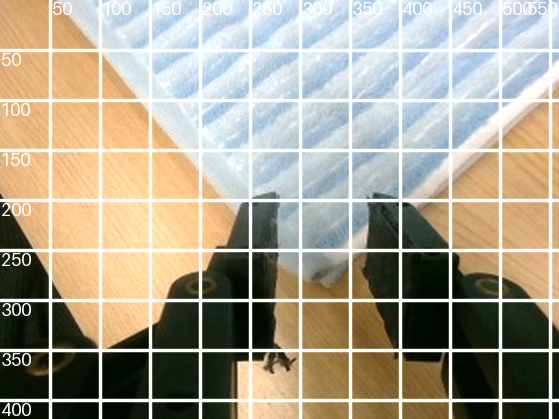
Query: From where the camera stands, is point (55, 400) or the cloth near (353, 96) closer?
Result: point (55, 400)
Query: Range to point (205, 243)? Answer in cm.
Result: 15.4
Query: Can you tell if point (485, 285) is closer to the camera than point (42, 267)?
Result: yes
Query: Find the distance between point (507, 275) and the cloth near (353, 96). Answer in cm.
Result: 9.3
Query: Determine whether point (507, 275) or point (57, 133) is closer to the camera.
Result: point (507, 275)
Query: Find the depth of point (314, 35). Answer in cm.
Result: 17.6
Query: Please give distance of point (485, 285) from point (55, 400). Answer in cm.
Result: 7.1
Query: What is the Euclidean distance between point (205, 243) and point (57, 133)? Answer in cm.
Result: 9.1
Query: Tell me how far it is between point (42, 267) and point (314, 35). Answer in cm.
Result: 16.0
